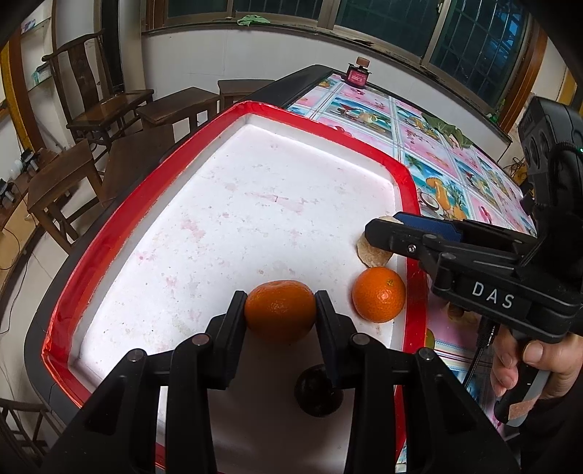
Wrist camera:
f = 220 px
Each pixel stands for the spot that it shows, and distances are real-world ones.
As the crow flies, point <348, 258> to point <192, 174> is 14.7 cm.
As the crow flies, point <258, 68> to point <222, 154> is 136.9 cm.
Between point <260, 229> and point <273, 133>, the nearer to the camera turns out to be point <260, 229>.
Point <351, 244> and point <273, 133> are 15.7 cm apart.
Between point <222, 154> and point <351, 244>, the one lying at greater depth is point <222, 154>.
